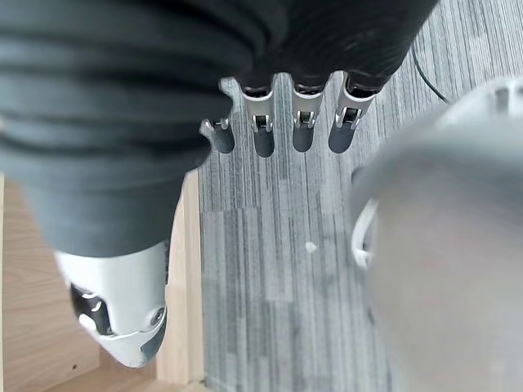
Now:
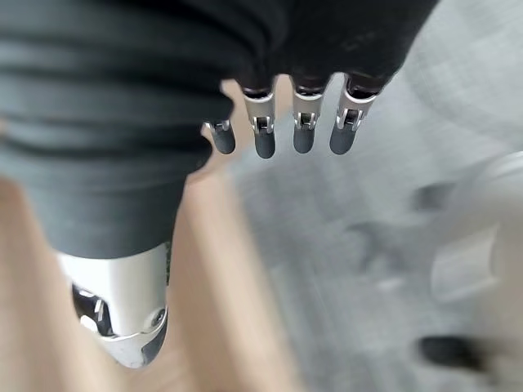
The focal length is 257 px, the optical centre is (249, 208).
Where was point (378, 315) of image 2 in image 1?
[282, 275]
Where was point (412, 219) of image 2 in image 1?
[332, 197]
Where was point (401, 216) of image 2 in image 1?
[324, 192]
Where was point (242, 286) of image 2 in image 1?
hidden
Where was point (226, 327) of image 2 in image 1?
hidden
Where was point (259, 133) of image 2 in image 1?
on the gripper
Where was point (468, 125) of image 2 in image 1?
[399, 125]
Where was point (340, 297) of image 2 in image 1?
[255, 255]
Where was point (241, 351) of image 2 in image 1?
hidden
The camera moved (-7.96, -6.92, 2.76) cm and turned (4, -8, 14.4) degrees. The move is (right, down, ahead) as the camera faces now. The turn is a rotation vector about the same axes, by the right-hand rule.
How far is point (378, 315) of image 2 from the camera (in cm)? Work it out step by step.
Same point in image 1: (282, 275)
Lens distortion: small
Without the rotation = (282, 275) rotated by (-4, 8, -14.4) degrees = (339, 281)
Parallax in x = 339 − 378 = -39 px
Pixels from centre = 339 − 249 = 90 px
Depth = (focal length × move right − pixels from centre × move ahead) ÷ parallax = (257 × (-7.96) − 90 × 2.76) ÷ (-39) = (-2045.72 − 248.4) ÷ (-39) = -2294.12 ÷ (-39) = 58.8 cm
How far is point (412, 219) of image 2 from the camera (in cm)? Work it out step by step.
Same point in image 1: (332, 197)
Lens distortion: small
Without the rotation = (332, 197) rotated by (-4, 8, -14.4) degrees = (370, 189)
Parallax in x = 370 − 412 = -42 px
Pixels from centre = 370 − 249 = 121 px
Depth = (focal length × move right − pixels from centre × move ahead) ÷ parallax = (257 × (-7.96) − 121 × 2.76) ÷ (-42) = (-2045.72 − 333.96) ÷ (-42) = -2379.68 ÷ (-42) = 56.7 cm
